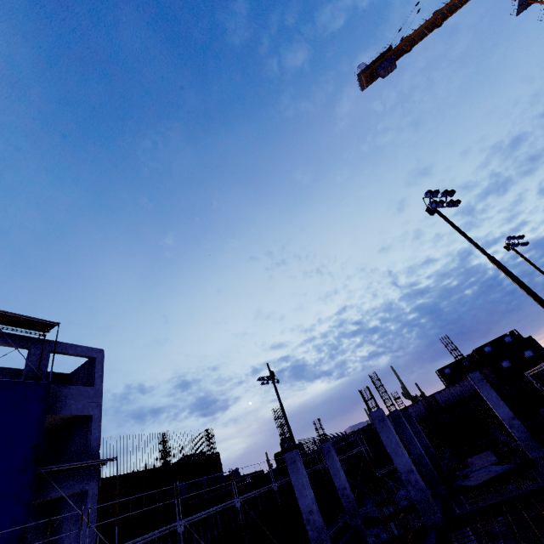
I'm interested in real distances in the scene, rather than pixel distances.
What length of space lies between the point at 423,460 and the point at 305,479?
690cm

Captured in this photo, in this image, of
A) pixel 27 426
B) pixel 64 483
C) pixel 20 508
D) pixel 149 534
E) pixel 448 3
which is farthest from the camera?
pixel 448 3

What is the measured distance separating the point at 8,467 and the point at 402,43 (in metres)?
65.8

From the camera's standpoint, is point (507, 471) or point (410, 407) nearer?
point (507, 471)

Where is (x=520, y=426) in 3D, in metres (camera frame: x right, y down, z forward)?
(12.45, 7.72, 13.62)

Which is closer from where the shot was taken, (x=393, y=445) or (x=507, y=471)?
(x=393, y=445)

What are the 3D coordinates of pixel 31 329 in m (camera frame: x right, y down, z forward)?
(-15.02, 3.59, 17.02)

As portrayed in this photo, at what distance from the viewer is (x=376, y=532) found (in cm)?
2500

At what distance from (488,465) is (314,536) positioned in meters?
10.8

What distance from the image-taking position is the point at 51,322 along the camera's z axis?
56.3ft

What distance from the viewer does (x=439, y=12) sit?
141 feet

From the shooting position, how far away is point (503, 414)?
14.1 metres

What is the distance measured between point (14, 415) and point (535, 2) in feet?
232

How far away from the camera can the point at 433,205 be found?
61.6ft

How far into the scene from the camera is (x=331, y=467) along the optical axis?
56.1 ft

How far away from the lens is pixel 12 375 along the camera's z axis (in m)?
18.6

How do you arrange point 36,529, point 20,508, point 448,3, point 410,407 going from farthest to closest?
1. point 448,3
2. point 410,407
3. point 36,529
4. point 20,508

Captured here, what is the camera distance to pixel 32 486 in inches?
479

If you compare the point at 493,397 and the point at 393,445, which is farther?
the point at 493,397

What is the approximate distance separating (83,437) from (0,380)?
706 cm

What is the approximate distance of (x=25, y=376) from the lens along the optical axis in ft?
51.7

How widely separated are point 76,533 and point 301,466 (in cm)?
1303

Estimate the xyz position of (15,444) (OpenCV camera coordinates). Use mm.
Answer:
(-11755, 7934, 12477)
